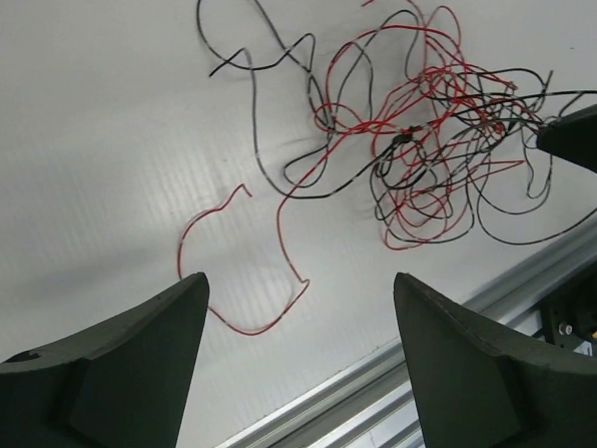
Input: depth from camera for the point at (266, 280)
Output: 0.268 meters
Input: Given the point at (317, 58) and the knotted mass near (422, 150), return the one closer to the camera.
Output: the point at (317, 58)
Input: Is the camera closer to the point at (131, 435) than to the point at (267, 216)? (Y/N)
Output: Y
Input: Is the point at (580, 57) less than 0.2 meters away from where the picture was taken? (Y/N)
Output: N
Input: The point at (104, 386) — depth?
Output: 0.074 meters
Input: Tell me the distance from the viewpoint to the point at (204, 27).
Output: 0.243 meters
